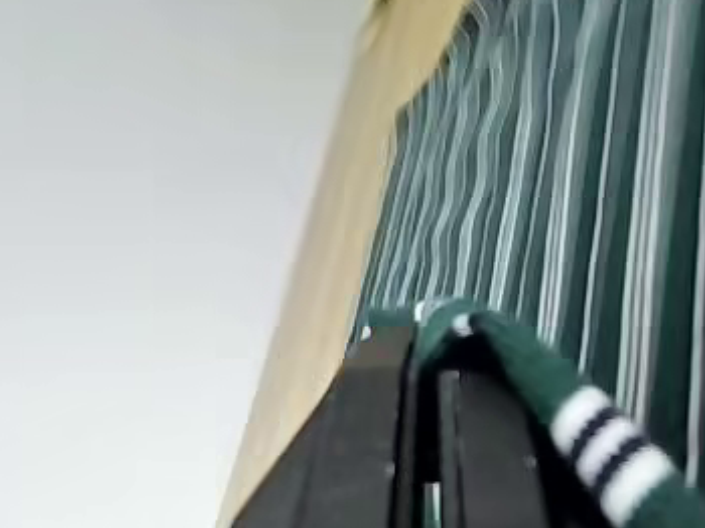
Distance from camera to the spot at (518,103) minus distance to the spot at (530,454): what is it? 0.203 meters
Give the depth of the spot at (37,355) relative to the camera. 0.663 meters
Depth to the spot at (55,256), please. 0.696 meters
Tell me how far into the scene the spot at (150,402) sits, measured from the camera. 0.685 meters
